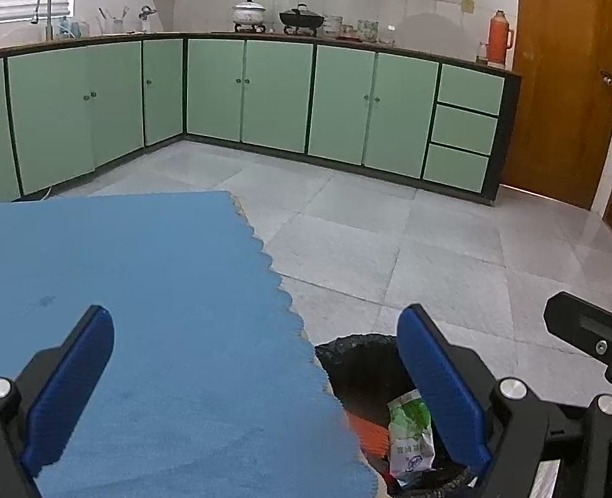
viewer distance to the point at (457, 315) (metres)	1.254
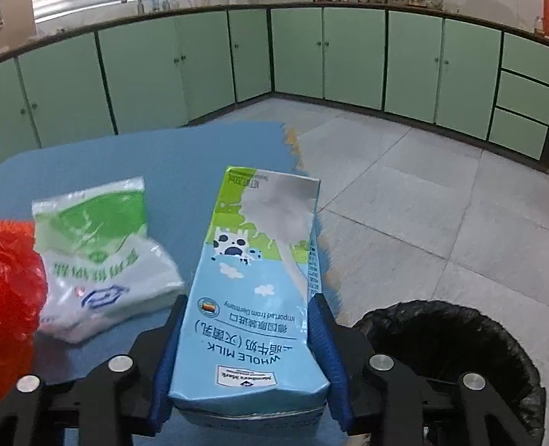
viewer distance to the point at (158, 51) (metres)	1.555
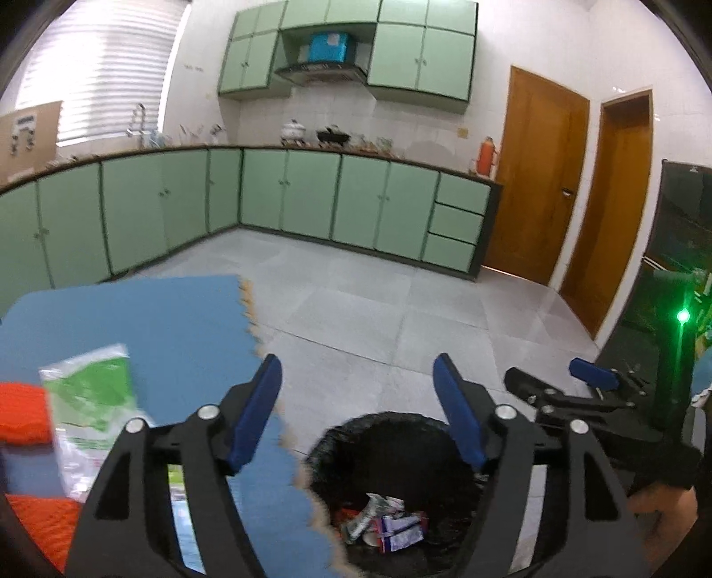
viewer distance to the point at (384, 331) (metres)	1.253
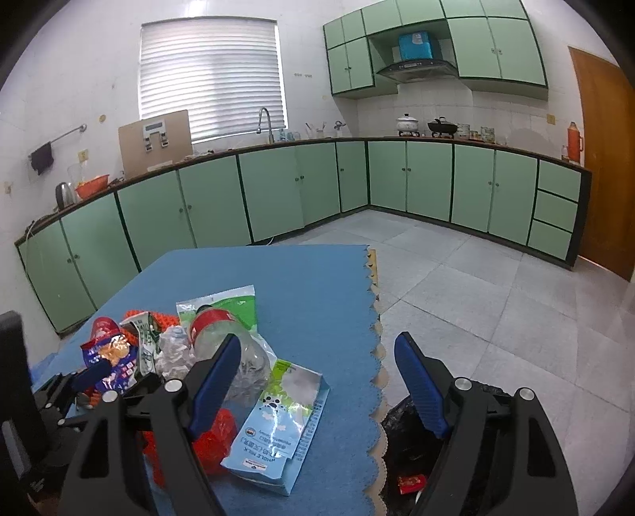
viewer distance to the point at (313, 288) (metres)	0.372
